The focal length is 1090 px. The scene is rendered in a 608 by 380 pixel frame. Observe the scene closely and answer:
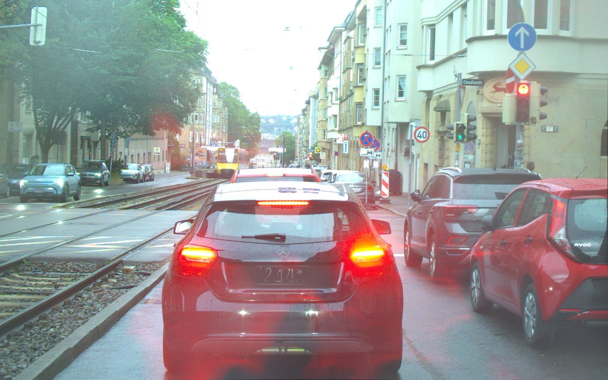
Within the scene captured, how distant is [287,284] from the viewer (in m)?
7.53

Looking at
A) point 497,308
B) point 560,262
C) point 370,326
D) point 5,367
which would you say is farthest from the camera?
point 497,308

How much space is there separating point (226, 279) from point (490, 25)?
28.7m

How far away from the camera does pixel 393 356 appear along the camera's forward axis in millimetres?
7675

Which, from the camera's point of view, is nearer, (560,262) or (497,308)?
(560,262)

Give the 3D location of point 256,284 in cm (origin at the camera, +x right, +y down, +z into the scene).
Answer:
(-31, 68, 754)

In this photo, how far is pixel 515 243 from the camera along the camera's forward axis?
1024cm

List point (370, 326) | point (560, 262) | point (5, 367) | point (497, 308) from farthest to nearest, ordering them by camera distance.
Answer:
point (497, 308)
point (560, 262)
point (5, 367)
point (370, 326)

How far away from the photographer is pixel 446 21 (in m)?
47.7

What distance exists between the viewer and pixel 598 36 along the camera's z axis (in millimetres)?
34282

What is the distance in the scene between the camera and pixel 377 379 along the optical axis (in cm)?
778

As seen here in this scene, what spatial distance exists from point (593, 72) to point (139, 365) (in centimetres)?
2856

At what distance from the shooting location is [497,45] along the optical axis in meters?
34.5

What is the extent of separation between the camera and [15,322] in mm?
11309

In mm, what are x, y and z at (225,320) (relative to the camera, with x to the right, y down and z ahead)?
(-536, 931, 7577)

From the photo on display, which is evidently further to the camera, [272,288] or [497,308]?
[497,308]

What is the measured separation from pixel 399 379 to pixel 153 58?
5427 cm

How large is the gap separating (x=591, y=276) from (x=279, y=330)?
2933 mm

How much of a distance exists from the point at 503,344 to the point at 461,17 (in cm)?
3618

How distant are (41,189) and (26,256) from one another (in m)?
26.4

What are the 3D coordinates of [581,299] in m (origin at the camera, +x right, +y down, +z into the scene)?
(2.31, 0.93, 8.96)

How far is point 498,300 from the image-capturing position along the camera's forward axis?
11025mm

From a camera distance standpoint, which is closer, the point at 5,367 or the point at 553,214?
the point at 5,367
